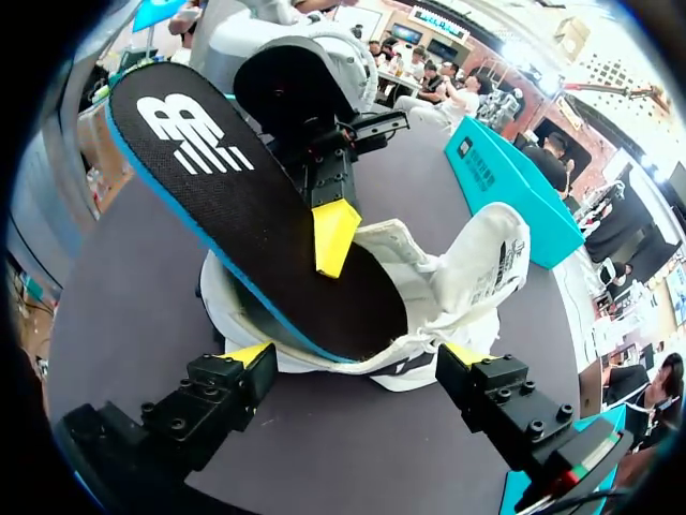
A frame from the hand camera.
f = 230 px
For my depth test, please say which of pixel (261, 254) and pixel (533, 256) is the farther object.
pixel (533, 256)
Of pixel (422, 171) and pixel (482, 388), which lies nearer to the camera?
pixel (482, 388)
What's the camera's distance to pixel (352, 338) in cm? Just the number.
12.1
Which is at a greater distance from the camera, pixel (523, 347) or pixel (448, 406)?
pixel (523, 347)
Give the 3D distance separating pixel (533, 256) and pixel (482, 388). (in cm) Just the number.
50.3
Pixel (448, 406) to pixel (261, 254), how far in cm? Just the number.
24.1
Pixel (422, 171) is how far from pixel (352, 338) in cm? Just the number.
43.4
